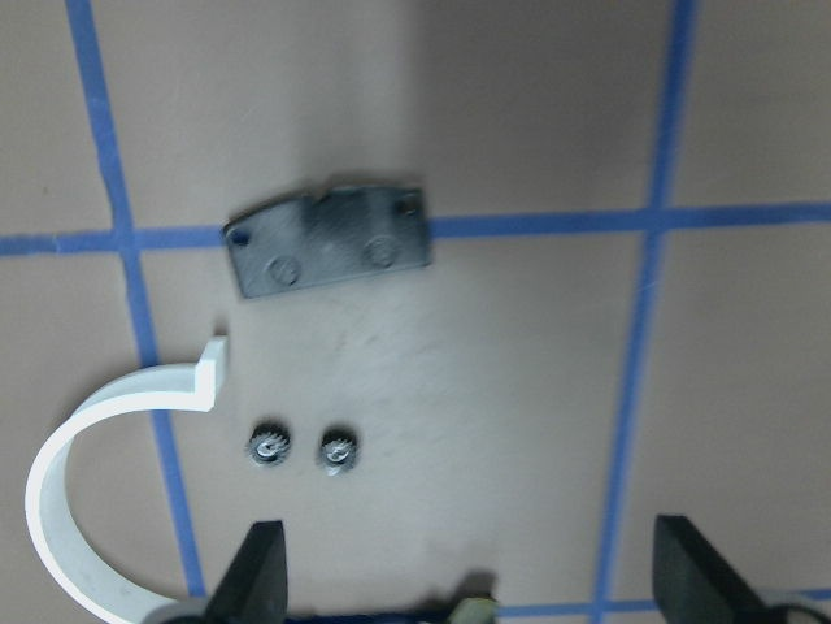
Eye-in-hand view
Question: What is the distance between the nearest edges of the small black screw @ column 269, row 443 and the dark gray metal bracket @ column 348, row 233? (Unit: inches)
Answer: 3

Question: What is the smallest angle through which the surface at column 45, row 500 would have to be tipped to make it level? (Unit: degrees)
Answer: 84

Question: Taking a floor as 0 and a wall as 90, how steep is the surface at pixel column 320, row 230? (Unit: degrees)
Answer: 3

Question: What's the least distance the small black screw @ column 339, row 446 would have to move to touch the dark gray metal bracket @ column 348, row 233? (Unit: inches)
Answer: 3

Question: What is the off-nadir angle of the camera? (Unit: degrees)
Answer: 22

